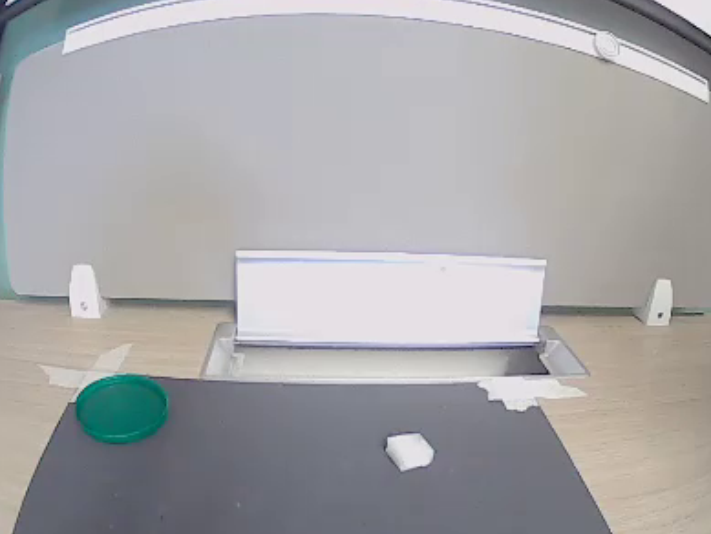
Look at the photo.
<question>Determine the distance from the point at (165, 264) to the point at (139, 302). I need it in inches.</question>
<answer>3.0 in.</answer>
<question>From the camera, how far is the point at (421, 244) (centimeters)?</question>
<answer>50.9 cm.</answer>
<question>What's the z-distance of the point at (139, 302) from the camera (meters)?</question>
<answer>0.542 m.</answer>
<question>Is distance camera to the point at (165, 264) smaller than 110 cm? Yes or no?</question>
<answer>Yes.</answer>
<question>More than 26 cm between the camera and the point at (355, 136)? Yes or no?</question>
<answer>Yes.</answer>
